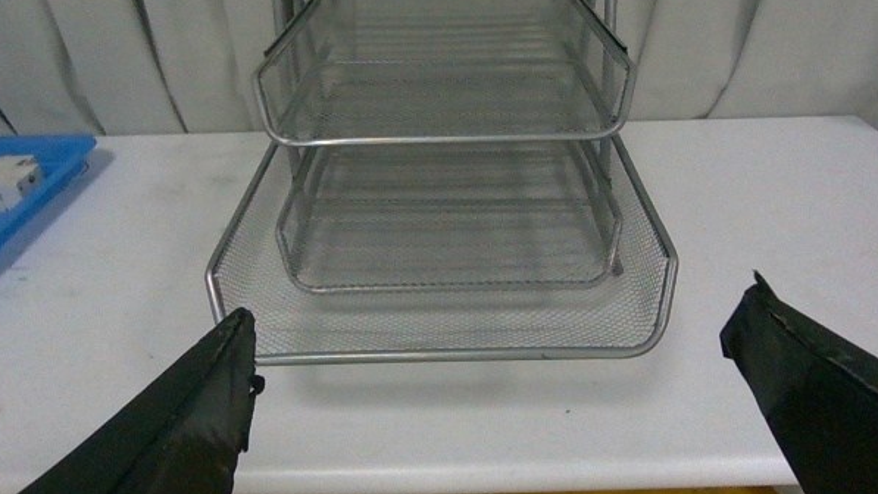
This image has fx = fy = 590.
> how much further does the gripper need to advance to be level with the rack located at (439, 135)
Estimated 0.238 metres.
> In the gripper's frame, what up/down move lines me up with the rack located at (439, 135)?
It's 0.082 metres down in the gripper's frame.
